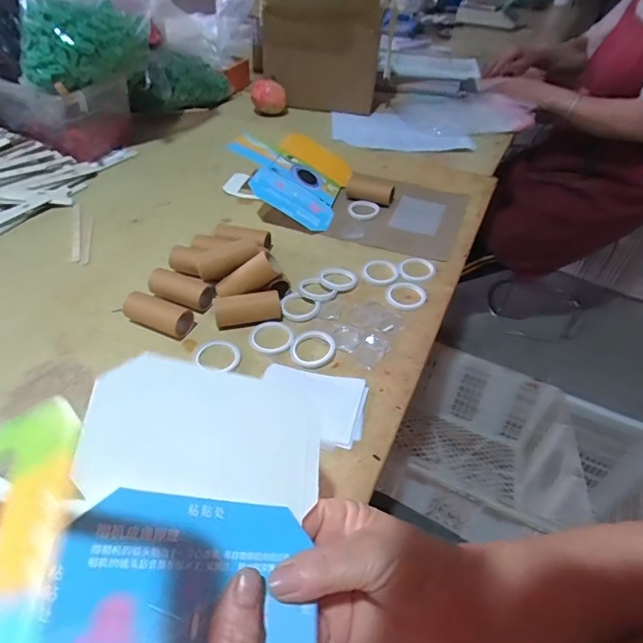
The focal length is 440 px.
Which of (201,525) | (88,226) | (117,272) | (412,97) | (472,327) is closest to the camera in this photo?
(201,525)

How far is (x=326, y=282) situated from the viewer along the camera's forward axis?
55.3 cm

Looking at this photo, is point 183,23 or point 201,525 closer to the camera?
point 201,525

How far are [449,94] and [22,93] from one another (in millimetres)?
939

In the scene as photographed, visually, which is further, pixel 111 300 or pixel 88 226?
pixel 88 226

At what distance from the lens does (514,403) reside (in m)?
1.024

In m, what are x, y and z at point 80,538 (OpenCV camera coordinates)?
(-0.098, 0.089, 0.180)

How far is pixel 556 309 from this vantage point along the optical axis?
5.827ft

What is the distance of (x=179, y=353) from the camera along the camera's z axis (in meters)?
0.472

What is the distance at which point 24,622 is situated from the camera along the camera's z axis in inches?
6.38

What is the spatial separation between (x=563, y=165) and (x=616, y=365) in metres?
0.822

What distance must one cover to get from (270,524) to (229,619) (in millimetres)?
48

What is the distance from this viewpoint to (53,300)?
0.523 meters

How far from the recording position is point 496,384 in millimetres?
1030

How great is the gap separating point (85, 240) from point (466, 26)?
76.87 inches

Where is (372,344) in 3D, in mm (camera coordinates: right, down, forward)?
(55, 25, 477)

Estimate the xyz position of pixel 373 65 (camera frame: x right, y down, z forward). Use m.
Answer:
(0.111, -0.543, 0.939)

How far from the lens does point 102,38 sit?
0.672 metres

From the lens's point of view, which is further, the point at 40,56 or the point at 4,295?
the point at 40,56

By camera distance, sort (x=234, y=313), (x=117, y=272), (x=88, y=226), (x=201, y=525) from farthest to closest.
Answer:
(x=88, y=226) → (x=117, y=272) → (x=234, y=313) → (x=201, y=525)

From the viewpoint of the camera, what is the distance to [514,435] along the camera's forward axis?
3.395ft

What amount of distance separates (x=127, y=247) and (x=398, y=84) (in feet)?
2.989

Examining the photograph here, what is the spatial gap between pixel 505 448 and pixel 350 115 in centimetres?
83.9
